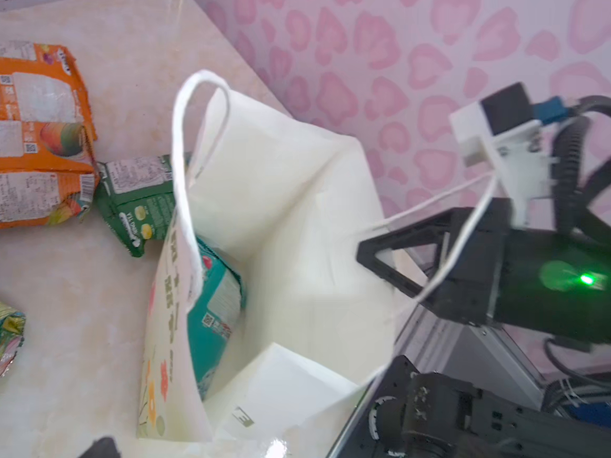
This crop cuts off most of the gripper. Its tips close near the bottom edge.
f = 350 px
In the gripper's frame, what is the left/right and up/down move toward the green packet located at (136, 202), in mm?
left: 181, down: 50
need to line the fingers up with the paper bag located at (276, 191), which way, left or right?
left
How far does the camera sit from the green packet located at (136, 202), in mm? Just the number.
423
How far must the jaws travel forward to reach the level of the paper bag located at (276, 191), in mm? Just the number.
254
